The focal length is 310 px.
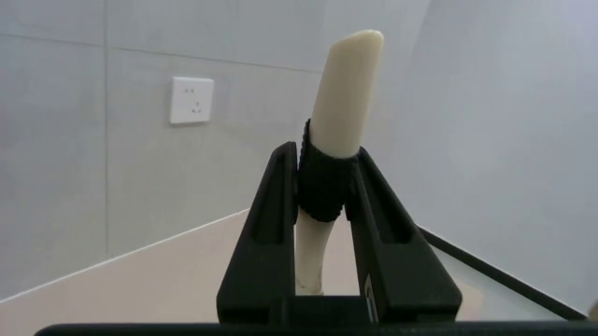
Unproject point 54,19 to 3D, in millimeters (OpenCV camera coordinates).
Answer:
(-276, -172, 341)

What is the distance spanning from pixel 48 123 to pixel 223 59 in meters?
0.287

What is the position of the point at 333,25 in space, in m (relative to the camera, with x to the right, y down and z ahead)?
(0.089, -0.363, 0.758)

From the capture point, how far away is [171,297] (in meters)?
0.495

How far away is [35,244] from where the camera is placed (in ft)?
1.379

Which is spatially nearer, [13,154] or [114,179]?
[13,154]

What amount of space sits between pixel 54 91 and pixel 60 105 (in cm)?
1.8

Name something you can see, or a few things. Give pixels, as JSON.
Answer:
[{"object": "knife handle", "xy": [348, 84]}]

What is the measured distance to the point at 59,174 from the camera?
1.341 ft

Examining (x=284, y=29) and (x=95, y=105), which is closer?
(x=95, y=105)

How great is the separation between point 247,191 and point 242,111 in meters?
0.217

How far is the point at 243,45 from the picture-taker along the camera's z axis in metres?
0.568

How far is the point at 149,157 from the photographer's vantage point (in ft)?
1.683

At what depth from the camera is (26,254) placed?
41.5cm

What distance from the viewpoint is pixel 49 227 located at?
426mm

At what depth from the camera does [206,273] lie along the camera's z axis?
1.819 feet

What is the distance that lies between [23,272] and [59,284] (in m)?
0.054
